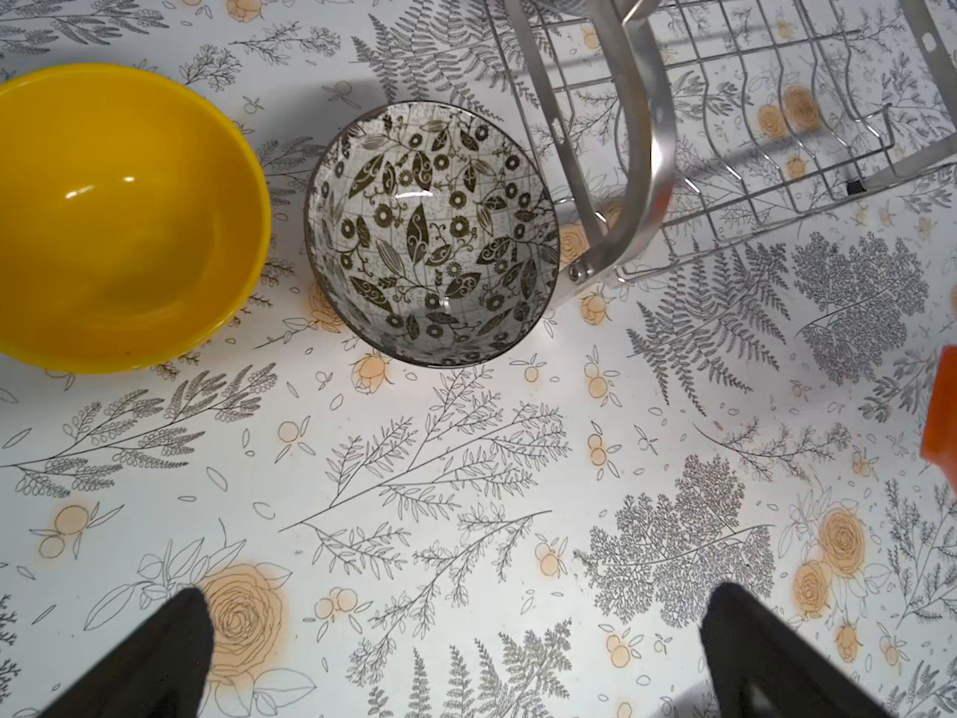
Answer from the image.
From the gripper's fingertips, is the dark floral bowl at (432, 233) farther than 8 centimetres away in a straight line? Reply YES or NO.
YES.

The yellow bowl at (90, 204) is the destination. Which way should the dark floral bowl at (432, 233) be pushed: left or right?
Left.

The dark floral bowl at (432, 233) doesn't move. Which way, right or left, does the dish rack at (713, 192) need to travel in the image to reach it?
Left.

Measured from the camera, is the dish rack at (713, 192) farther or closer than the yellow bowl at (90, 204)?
Farther.

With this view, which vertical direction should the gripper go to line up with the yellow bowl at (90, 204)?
Up.

